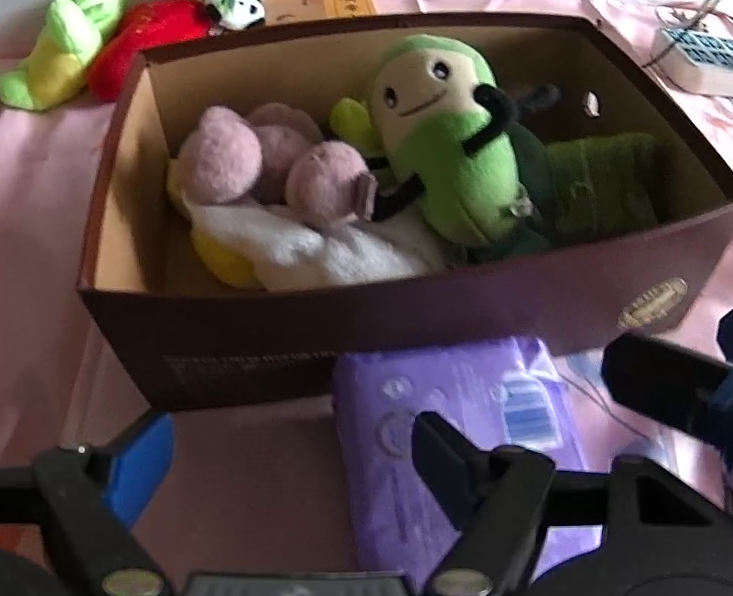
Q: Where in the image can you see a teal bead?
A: This photo doesn't show any teal bead.
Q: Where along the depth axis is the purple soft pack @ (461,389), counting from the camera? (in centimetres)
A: Roughly 22.8 centimetres.
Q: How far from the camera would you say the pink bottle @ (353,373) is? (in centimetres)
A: This photo doesn't show any pink bottle.
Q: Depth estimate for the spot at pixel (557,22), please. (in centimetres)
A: Roughly 35.4 centimetres.
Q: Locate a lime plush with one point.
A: (64,40)
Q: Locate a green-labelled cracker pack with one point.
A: This image doesn't seem to have a green-labelled cracker pack in it.
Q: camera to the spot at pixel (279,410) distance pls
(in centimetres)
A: Roughly 28.8 centimetres.
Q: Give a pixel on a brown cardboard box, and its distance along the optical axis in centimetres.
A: (433,285), 20.8 centimetres
